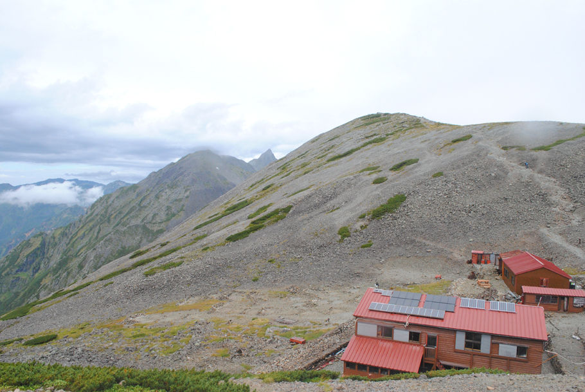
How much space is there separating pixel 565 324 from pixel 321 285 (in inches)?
1004

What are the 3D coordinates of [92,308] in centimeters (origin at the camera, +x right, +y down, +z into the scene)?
(-3113, 1739, 5259)

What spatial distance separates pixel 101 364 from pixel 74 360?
3.06 m

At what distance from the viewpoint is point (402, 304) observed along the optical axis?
27.1m

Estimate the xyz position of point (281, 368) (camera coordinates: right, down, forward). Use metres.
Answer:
(-0.81, 13.14, 25.80)

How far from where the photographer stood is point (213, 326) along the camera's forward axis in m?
36.1

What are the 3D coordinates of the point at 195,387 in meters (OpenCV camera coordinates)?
(-5.35, 10.60, 18.72)

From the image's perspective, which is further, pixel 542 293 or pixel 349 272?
pixel 349 272

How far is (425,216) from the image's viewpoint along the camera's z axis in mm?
55156

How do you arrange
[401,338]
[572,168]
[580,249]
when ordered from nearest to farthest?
[401,338]
[580,249]
[572,168]

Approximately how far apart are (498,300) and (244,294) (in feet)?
97.5

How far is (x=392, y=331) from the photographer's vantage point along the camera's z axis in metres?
25.6

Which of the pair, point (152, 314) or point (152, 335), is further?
point (152, 314)

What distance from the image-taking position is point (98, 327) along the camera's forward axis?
40.3 meters

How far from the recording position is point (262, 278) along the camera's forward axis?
50.1 metres

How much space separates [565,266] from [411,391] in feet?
105

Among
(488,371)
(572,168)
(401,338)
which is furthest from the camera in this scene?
(572,168)

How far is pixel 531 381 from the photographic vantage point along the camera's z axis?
56.9 ft

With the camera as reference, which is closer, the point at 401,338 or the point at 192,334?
the point at 401,338

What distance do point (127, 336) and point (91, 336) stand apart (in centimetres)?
508

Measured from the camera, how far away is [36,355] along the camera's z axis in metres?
32.6

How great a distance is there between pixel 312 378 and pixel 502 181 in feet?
172

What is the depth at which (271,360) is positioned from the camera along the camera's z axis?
90.6ft
